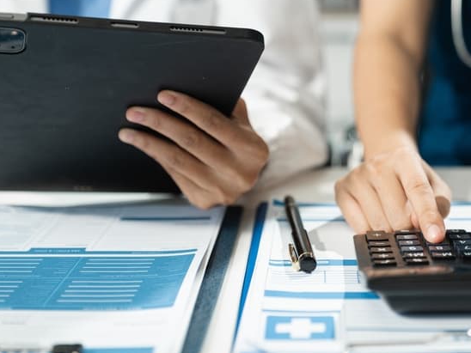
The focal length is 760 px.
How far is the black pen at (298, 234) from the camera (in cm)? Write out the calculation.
Edges: (285, 196), (308, 273)
Real span parallel to the image plane ≈ 6.6 cm
Span in the image = √((308 − 285)² + (273 − 196)²) = 80 px
Distance from the camera = focal length × real span ÷ span in the image = 760 × 6.6 ÷ 80 = 62.7 cm
